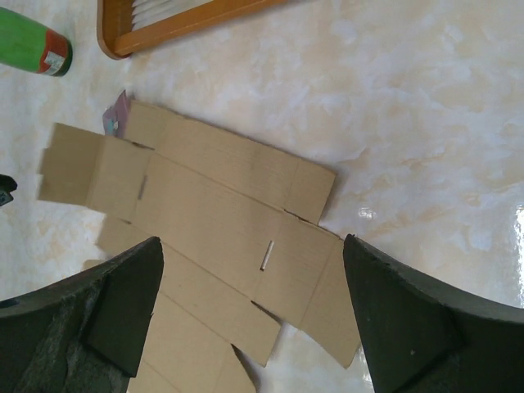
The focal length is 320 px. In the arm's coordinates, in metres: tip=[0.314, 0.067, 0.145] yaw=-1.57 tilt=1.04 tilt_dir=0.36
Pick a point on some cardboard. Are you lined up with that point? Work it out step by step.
Cardboard: pixel (232, 204)
Where the gripper would land if it went straight down: (338, 233)
Error right in the image ~ -0.105 m
Error up in the image ~ 0.026 m
Image right, in the arm's axes = (cos(yaw), sin(yaw)) = (cos(-1.57), sin(-1.57)) = (0.001, -1.000)
Image up, in the arm's axes = (-sin(yaw), cos(yaw)) = (1.000, 0.001)
Move = error right * image right + error up * image up = -0.105 * (0.001, -1.000) + 0.026 * (1.000, 0.001) = (0.026, 0.105) m
Goal = tip + move = (0.314, 0.067) + (0.026, 0.105) = (0.340, 0.172) m
Distance to move = sqrt(0.026**2 + 0.105**2) = 0.108 m
Lined up (within 0.02 m)? 0.108 >= 0.02, so no
